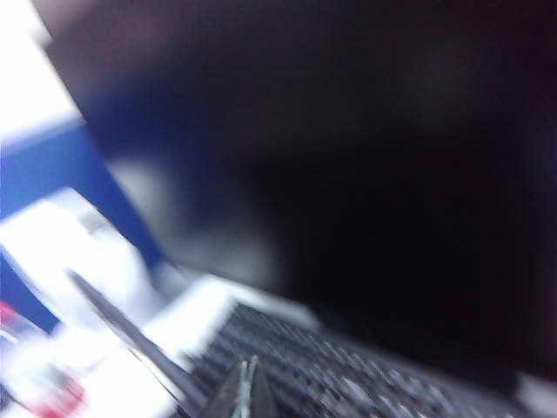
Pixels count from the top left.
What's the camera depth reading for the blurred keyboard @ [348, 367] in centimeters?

44.3 centimetres

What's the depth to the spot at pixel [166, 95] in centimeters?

33.6 centimetres

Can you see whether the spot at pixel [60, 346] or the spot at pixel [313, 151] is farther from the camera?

The spot at pixel [60, 346]

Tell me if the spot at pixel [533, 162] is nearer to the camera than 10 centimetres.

Nope

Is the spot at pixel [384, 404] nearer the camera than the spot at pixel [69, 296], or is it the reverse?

The spot at pixel [384, 404]

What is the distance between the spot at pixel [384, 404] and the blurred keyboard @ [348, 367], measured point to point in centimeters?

5.9 centimetres

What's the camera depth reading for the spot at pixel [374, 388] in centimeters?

41.1 centimetres

